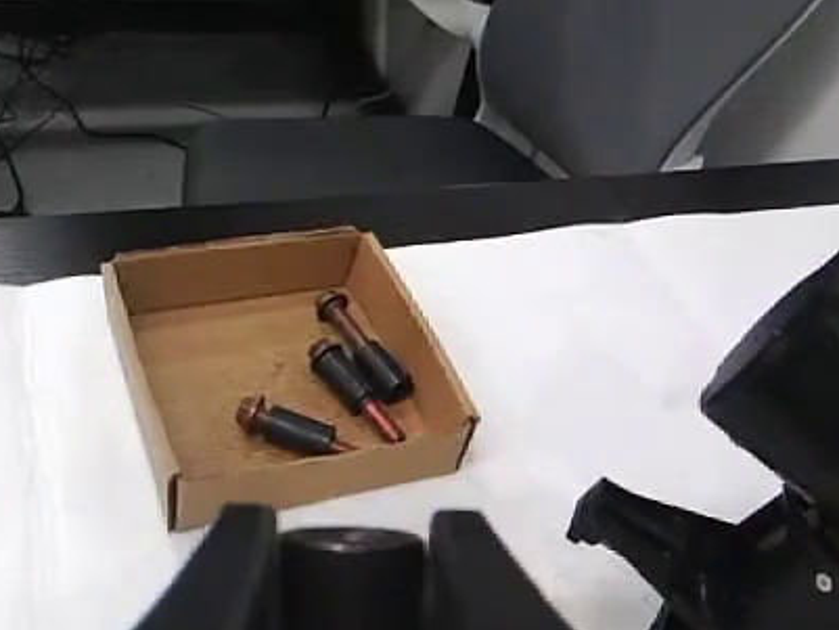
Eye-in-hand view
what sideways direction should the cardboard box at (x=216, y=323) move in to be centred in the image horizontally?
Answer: right
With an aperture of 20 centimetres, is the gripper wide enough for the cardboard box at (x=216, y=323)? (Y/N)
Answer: Y
